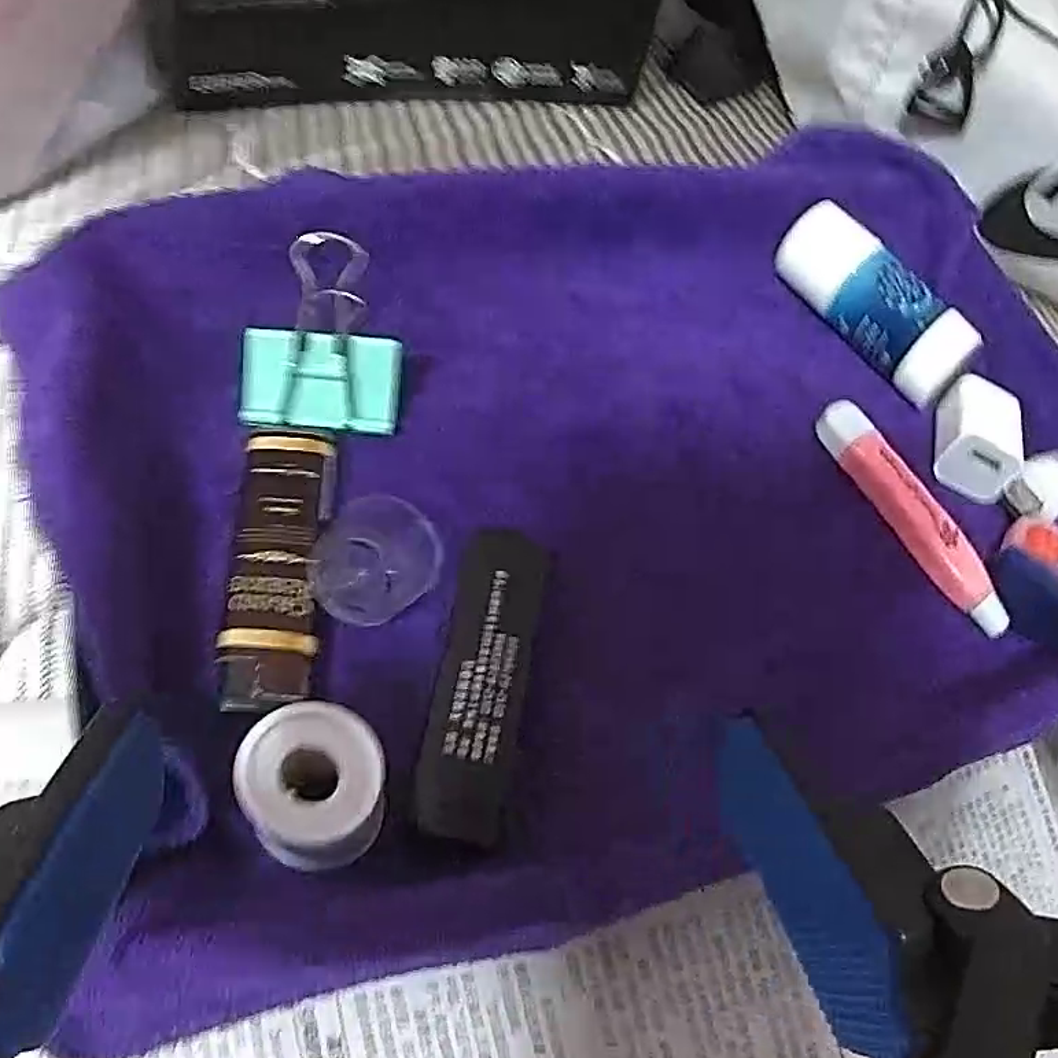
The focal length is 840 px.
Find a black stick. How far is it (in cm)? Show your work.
Position in the image: (485, 685)
Endpoints: (435, 681), (526, 696)
Apparent span = sqrt((526 - 435)^2 + (696 - 681)^2) = 92 px
Physical span ≈ 2.1 cm
Depth = focal length * physical span / apparent span = 840 * 2.1 / 92 = 19.2 cm
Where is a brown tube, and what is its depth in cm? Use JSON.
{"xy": [279, 563], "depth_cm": 20.0}
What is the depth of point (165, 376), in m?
0.231
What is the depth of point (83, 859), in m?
0.081
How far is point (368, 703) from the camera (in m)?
0.194
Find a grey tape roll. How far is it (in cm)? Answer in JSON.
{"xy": [308, 784], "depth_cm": 16.1}
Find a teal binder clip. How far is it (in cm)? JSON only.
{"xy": [321, 378], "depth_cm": 22.8}
